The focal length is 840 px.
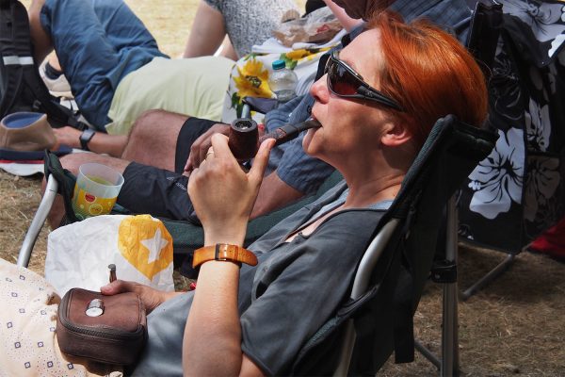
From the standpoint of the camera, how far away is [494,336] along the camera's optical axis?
357 centimetres

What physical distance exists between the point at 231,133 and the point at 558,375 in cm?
194

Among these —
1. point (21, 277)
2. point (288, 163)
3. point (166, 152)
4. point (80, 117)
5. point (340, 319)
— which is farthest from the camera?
point (80, 117)

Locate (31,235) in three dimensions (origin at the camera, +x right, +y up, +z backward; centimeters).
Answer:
(-86, -16, -290)

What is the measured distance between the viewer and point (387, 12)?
2.21 m

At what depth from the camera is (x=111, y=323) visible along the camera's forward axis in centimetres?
204

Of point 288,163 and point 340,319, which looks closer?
point 340,319

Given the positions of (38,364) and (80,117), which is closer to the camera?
(38,364)

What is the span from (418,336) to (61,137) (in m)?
2.22

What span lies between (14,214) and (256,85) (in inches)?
55.9

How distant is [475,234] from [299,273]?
72.9 inches

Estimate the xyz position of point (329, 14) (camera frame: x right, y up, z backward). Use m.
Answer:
(0.23, 0.88, -4.24)

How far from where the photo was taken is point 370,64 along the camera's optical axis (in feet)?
6.67

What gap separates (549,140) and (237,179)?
1.91 metres

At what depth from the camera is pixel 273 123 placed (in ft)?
11.1

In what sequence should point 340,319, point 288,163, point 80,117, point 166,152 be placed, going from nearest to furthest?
point 340,319
point 288,163
point 166,152
point 80,117

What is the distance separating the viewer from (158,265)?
8.93 feet

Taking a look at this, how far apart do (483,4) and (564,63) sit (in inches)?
28.6

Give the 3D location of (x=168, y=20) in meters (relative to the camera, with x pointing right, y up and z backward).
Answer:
(-1.05, 1.54, -7.71)

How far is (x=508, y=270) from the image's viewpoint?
4.10 m

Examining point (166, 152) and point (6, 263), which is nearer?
point (6, 263)

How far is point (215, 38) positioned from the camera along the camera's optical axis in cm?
511

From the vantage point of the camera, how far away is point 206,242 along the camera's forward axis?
6.24 ft
